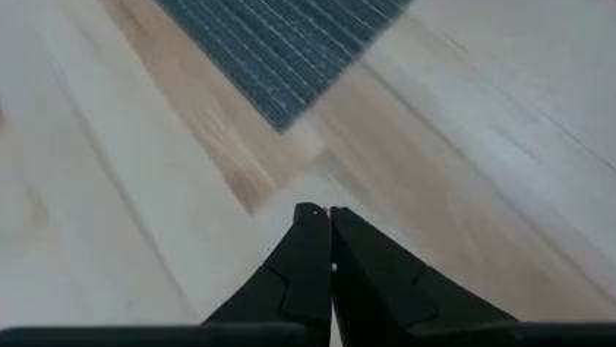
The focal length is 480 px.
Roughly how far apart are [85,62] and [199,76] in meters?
0.075

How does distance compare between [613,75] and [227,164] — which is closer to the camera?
[613,75]

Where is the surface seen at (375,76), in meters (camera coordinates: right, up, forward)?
(0.027, 0.039, 0.192)

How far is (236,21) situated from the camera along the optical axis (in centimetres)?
22.0

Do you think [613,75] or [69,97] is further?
[69,97]

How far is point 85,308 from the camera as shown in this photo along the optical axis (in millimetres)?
211

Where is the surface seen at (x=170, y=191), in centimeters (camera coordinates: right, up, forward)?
(-6.2, -0.8, 21.1)

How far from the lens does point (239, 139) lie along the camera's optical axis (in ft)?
0.674

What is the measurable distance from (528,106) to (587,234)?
0.154ft

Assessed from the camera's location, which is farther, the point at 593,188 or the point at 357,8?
the point at 357,8

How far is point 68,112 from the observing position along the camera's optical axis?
0.242 metres

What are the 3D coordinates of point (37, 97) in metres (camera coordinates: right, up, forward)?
(-0.150, 0.042, 0.252)

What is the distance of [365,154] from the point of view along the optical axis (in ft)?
0.612

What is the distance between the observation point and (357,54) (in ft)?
0.645

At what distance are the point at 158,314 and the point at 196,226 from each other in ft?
0.129

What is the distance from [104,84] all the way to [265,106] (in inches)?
3.73

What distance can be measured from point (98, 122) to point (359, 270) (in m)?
0.197

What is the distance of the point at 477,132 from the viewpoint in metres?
0.175

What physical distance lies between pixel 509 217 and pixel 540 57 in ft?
0.194

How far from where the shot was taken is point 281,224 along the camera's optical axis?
191 mm

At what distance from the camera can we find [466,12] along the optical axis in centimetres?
18.6
